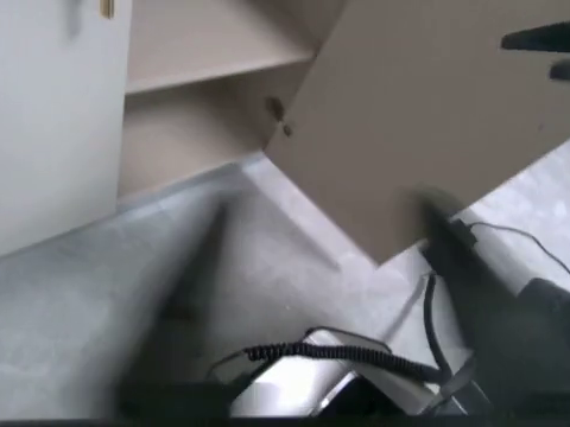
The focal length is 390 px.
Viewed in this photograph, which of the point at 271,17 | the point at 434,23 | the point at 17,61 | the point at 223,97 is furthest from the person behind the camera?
the point at 223,97

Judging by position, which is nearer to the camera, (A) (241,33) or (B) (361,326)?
(A) (241,33)

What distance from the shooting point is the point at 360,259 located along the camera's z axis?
3.475 ft

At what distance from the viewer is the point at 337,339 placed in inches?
25.58

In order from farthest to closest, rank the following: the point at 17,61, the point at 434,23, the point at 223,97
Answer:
the point at 223,97 > the point at 434,23 > the point at 17,61

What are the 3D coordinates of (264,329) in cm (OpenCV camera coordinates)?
(-4.6, 25.6, 85.4)

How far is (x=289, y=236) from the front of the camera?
1.005 metres

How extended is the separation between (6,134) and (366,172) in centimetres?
58.5

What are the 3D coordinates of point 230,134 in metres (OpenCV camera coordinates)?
(-0.127, -0.185, 0.912)

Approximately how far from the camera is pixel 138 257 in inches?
32.60

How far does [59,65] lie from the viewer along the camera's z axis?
1.272ft

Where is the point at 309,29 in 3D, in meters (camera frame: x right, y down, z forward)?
(0.045, -0.342, 0.718)

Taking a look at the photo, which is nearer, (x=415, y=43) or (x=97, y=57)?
(x=97, y=57)

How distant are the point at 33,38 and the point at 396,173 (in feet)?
1.929

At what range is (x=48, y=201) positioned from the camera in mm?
579

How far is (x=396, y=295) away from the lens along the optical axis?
1051mm

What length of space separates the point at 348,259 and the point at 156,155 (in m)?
0.554

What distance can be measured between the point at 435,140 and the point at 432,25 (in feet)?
0.594

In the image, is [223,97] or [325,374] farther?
[223,97]

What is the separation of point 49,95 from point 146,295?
19.01 inches

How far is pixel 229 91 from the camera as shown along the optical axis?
954 millimetres

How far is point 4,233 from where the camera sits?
22.75 inches

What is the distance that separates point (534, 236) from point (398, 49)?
113.7 cm
